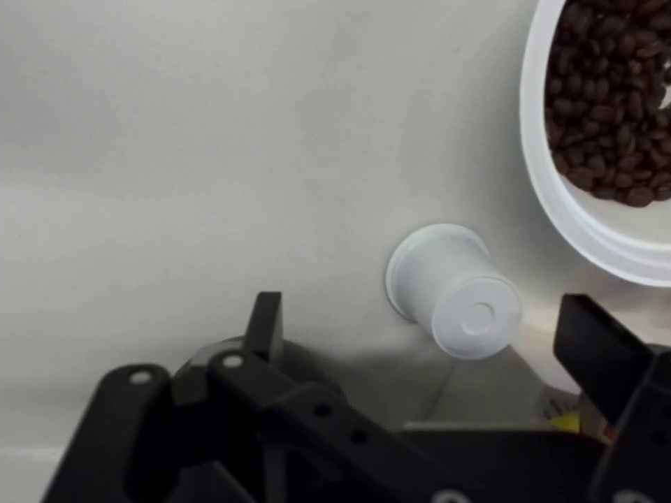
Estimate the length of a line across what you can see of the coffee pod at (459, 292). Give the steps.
Physical size ~ 6.1 cm
Edges: (400, 242), (512, 336)
Size in the image = sqrt((512 - 400)**2 + (336 - 242)**2) = 146 px
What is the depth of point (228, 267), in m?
0.227
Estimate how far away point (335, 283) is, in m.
0.236
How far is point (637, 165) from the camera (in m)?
0.214
